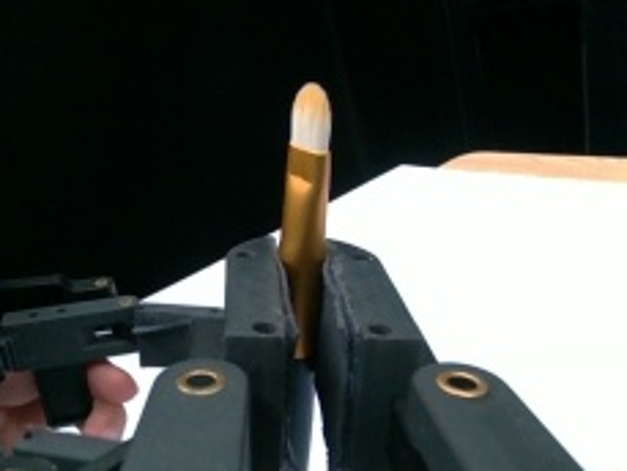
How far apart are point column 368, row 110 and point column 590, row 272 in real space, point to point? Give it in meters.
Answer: 1.182
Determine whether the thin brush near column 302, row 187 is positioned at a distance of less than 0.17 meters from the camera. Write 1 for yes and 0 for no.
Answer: 1
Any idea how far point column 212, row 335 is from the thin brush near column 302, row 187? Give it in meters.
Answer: 0.111
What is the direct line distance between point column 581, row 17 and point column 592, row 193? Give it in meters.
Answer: 0.978
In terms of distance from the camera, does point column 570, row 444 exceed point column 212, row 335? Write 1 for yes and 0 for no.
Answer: 1
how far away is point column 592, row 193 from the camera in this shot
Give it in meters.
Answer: 0.481
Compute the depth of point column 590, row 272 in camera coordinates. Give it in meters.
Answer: 0.377
